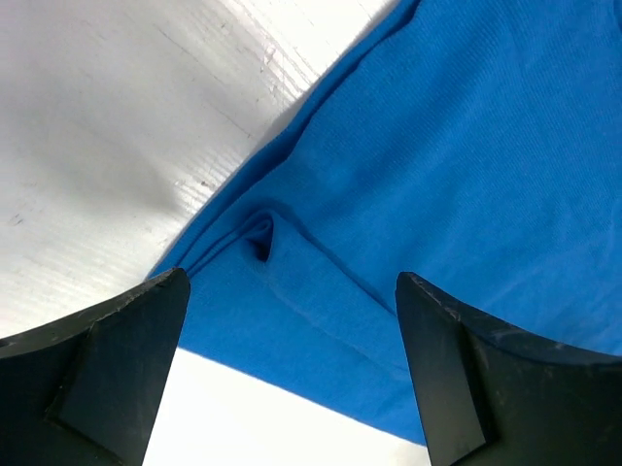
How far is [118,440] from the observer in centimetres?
9.7

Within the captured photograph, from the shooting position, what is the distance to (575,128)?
0.690ft

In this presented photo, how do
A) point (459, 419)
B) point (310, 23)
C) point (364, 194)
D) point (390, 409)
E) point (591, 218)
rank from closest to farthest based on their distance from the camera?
point (459, 419), point (310, 23), point (364, 194), point (591, 218), point (390, 409)

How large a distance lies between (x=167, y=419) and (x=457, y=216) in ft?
0.739

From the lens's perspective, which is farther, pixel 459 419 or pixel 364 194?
pixel 364 194

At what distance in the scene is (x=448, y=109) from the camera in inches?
7.12

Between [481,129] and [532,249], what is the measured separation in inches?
4.43

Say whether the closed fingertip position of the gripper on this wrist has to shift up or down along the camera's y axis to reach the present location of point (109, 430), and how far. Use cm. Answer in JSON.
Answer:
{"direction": "down", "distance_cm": 3.1}

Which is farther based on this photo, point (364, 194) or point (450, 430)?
point (364, 194)

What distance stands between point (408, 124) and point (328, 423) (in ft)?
0.812

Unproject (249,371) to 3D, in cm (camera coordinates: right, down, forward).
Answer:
(-3.4, 8.5, 23.9)

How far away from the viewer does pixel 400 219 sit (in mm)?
212

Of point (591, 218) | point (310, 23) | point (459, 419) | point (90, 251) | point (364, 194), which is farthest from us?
point (591, 218)

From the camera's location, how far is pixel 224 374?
24.2 centimetres

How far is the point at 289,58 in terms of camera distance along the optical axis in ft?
0.491

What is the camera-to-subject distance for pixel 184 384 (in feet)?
0.774

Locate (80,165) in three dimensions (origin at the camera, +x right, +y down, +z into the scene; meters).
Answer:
(-0.088, -0.028, 0.149)

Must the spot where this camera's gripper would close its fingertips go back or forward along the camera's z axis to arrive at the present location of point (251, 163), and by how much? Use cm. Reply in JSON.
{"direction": "forward", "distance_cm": 2.0}

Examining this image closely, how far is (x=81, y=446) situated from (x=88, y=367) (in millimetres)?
17

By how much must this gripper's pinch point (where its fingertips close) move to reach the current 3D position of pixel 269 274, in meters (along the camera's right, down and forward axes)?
(-0.012, 0.003, 0.047)

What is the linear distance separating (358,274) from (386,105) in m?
0.097

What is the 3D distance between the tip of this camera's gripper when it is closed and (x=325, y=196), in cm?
5.5

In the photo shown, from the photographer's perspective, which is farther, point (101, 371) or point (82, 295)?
point (82, 295)

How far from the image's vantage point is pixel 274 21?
0.141m

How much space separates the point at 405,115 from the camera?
0.583 feet

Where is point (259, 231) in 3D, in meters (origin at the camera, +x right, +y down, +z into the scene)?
(-0.021, -0.002, 0.178)

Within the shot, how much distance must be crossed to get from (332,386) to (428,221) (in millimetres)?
138
